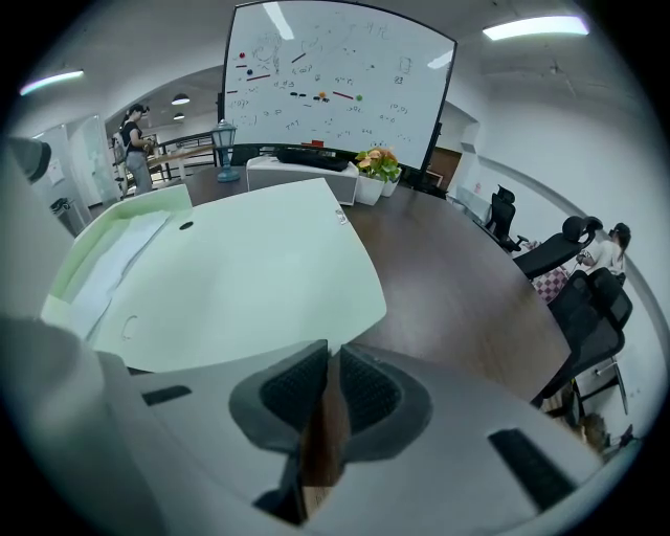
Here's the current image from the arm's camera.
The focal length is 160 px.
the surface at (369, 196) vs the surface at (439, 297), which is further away The surface at (369, 196)
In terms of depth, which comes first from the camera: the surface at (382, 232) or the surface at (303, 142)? The surface at (382, 232)
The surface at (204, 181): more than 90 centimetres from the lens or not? No
